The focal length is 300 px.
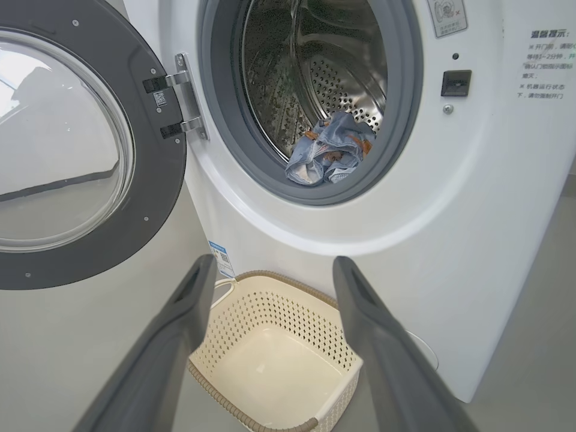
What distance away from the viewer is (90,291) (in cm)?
76.9

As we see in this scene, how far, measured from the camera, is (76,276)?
0.460 meters

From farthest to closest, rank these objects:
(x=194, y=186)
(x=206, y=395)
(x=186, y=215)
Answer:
1. (x=186, y=215)
2. (x=194, y=186)
3. (x=206, y=395)

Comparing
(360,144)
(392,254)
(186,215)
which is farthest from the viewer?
(186,215)

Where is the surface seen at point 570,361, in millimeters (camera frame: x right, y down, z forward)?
(443, 228, 467)

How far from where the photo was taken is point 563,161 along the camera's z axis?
0.223 meters

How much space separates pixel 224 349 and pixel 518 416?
0.464 m

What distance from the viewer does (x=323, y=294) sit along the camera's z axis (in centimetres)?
49.2

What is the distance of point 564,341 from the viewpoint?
0.496 m

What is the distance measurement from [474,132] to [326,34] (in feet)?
1.491

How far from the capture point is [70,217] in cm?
42.1

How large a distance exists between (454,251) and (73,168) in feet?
1.649

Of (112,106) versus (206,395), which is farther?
(206,395)

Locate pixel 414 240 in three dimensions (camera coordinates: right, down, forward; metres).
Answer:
(0.141, 0.027, 0.338)

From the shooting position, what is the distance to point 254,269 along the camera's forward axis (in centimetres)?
61.3

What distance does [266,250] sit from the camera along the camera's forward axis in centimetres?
54.4

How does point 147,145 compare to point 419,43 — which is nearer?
point 419,43

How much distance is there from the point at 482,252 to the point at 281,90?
492mm

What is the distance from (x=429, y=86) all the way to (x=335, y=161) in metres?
0.183

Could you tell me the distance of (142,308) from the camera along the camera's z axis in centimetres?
69.5

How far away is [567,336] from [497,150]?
18.55 inches

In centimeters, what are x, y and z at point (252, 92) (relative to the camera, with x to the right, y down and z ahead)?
(-6.3, -21.9, 51.4)
